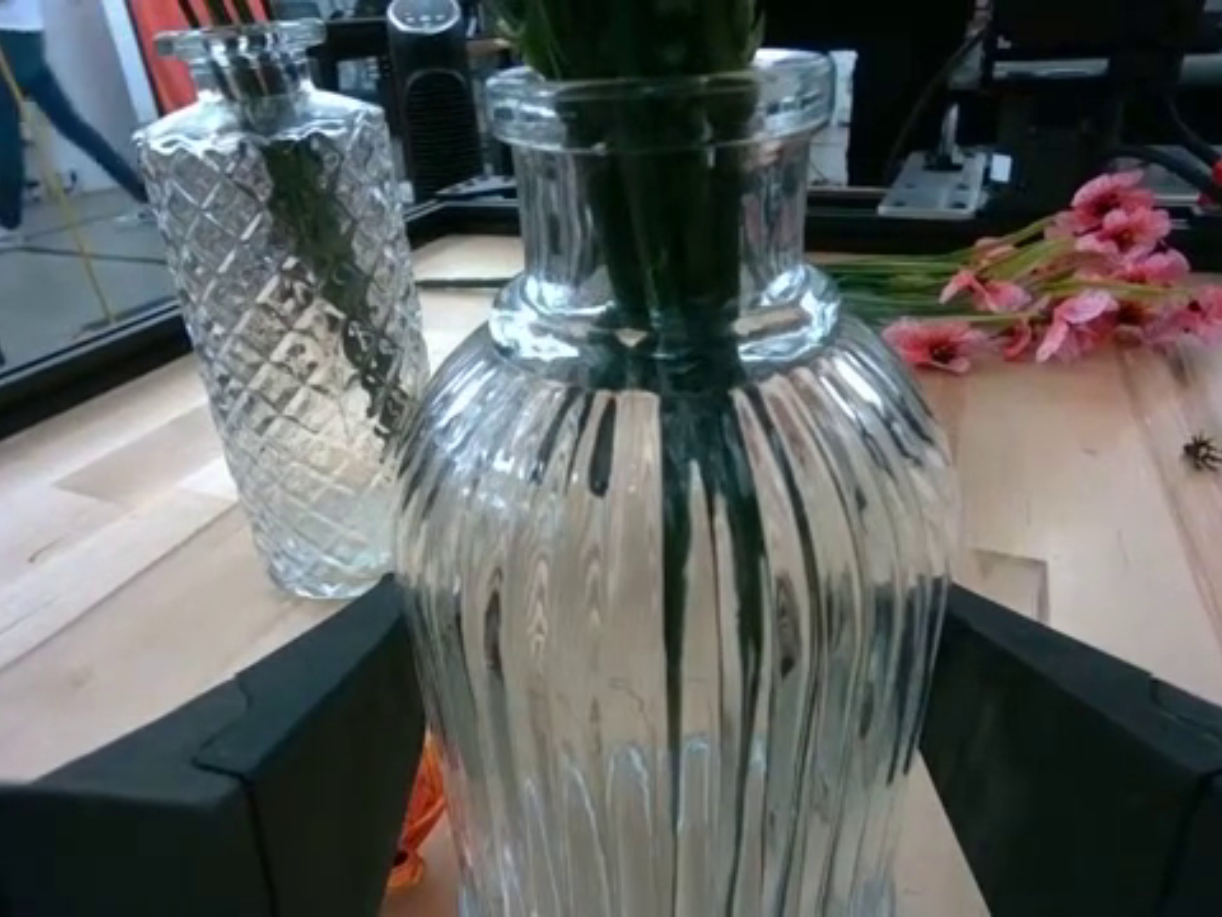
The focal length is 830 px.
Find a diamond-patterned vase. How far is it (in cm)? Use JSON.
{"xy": [266, 164], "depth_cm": 16.6}
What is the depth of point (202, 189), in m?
0.17
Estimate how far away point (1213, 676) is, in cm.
17.4
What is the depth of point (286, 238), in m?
0.17
